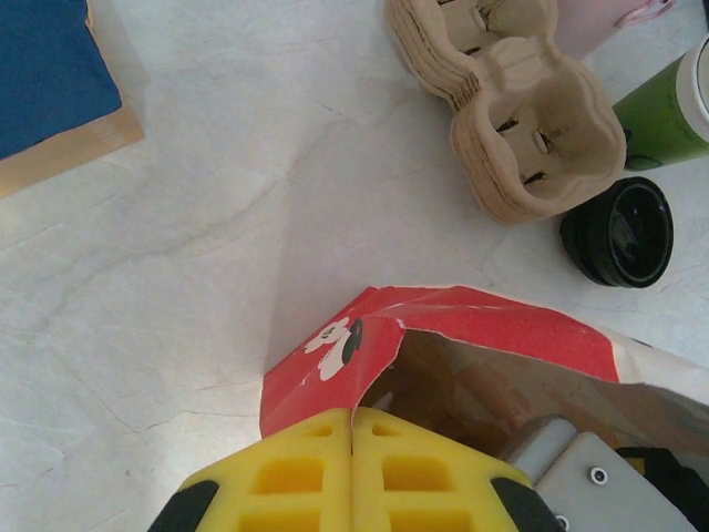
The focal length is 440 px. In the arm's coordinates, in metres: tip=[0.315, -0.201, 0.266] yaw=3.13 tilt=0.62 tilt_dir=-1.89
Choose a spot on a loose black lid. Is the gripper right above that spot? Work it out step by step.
Loose black lid: at (617, 232)
Where the gripper would land: (280, 356)
Gap right in the image ~ 0.278 m
Gap up in the image ~ 0.098 m
Image right, in the arm's axes = (cos(yaw), sin(yaw)) = (cos(3.13), sin(3.13)) = (-1.000, 0.012)
Image up, in the arm's axes = (-sin(yaw), cos(yaw)) = (-0.012, -1.000)
Move = gap right * image right + gap up * image up = 0.278 * (-1.000, 0.012) + 0.098 * (-0.012, -1.000) = (-0.279, -0.095) m
Goal = tip + move = (0.315, -0.201) + (-0.279, -0.095) = (0.036, -0.296) m
Distance to move = sqrt((-0.279)**2 + (-0.095)**2) = 0.295 m
Lined up (within 0.02 m)? 0.295 >= 0.02, so no
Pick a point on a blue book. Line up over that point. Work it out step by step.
Blue book: at (44, 78)
Where the gripper would land: (280, 356)
Gap right in the image ~ -0.155 m
Gap up in the image ~ 0.180 m
Image right, in the arm's axes = (cos(yaw), sin(yaw)) = (cos(3.13), sin(3.13)) = (-1.000, 0.012)
Image up, in the arm's axes = (-sin(yaw), cos(yaw)) = (-0.012, -1.000)
Move = gap right * image right + gap up * image up = -0.155 * (-1.000, 0.012) + 0.180 * (-0.012, -1.000) = (0.153, -0.182) m
Goal = tip + move = (0.315, -0.201) + (0.153, -0.182) = (0.468, -0.383) m
Distance to move = sqrt(0.153**2 + (-0.182)**2) = 0.238 m
Lined up already (within 0.02 m)? 0.238 >= 0.02, so no
